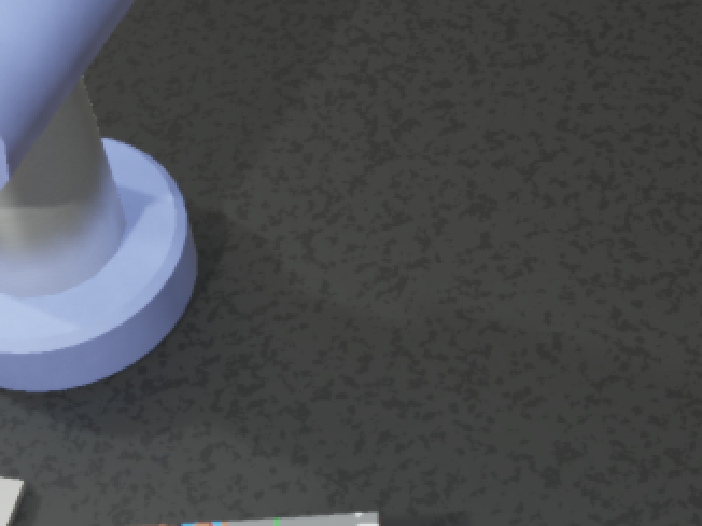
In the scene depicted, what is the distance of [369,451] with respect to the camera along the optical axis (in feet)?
2.134

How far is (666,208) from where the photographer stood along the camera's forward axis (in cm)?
71.6

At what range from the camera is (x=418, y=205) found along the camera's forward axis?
73.0 centimetres

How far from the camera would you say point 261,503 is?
64.0 cm

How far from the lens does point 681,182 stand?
72.4 cm

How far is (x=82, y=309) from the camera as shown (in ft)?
2.181
